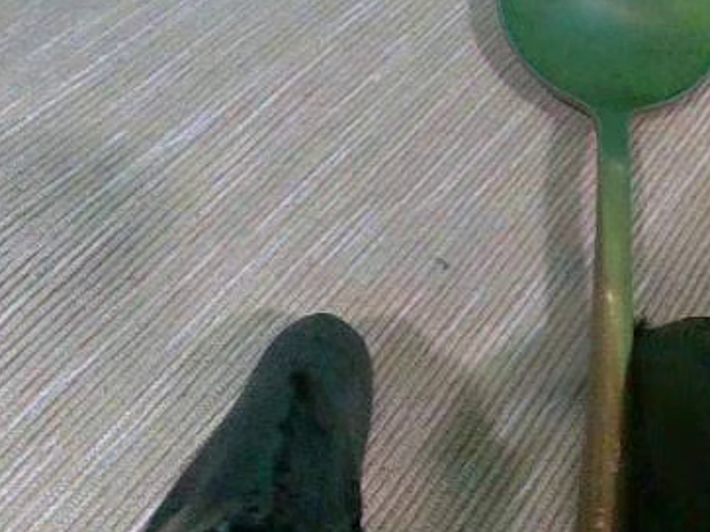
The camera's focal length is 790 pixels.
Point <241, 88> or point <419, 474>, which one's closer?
point <419, 474>

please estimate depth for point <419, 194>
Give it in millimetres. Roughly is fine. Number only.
122

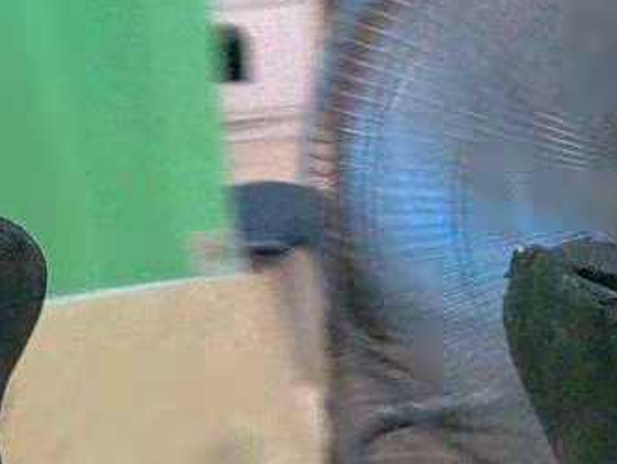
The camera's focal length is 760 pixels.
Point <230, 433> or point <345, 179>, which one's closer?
point <230, 433>

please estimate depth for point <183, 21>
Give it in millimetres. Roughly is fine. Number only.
331

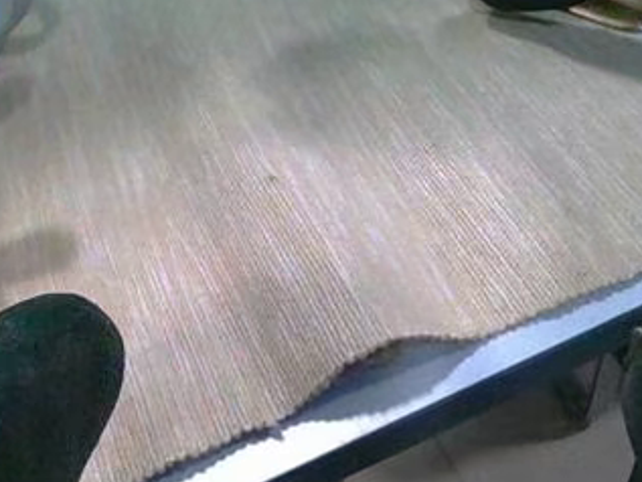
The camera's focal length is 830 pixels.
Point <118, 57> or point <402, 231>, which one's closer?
point <402, 231>

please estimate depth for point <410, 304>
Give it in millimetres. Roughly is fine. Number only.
210

